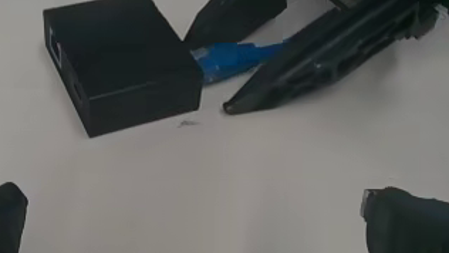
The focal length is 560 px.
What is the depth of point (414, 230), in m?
0.082
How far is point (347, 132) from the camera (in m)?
0.202
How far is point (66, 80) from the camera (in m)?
0.207
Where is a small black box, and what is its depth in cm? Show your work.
Location: (128, 71)
Opposite edges: (61, 75), (182, 43)
Apparent size = √((182 − 61)² + (75 − 43)²) = 125 px
True size ≈ 4.5 cm
Distance from the camera = focal length × true size / apparent size = 560 × 4.5 / 125 = 20.2 cm
